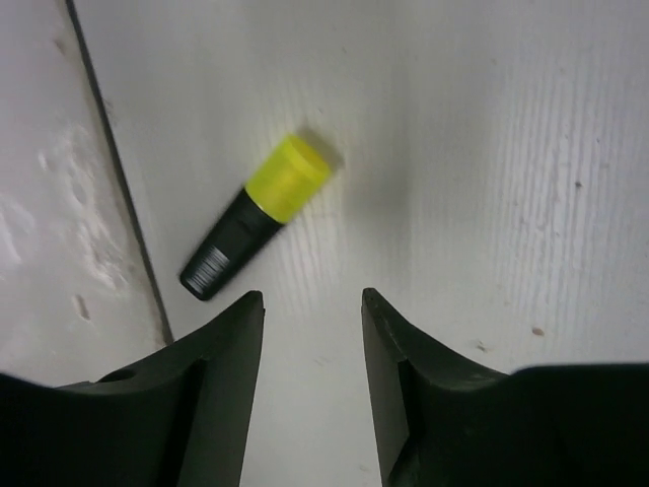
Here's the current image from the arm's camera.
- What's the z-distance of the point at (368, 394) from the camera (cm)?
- 23.0 cm.
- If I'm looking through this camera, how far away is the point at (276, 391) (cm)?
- 24.9 cm.
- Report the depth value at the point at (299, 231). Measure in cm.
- 19.8 cm.
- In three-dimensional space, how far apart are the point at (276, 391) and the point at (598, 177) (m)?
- 0.203 m.
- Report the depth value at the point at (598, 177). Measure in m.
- 0.154 m.
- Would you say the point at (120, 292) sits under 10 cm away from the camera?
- No.
